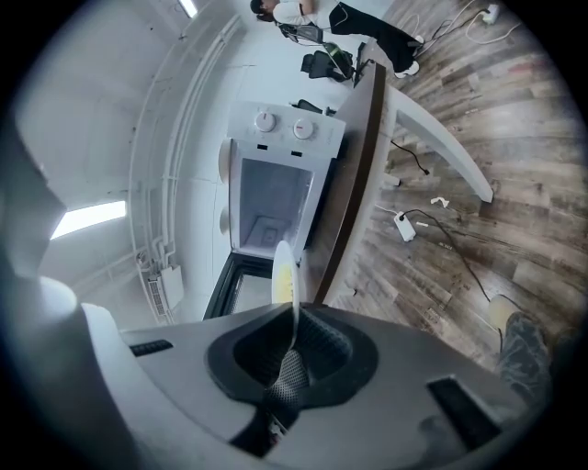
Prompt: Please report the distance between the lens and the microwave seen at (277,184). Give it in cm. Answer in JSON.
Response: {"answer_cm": 56.5}

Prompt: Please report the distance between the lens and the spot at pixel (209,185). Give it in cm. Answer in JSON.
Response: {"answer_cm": 211.4}

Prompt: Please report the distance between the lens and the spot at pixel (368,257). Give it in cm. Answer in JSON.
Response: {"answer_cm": 116.9}

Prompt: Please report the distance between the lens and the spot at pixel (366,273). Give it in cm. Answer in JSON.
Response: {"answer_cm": 115.7}

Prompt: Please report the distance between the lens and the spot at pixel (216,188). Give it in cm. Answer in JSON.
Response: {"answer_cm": 213.9}

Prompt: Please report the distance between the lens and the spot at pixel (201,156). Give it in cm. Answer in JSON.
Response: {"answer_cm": 195.5}

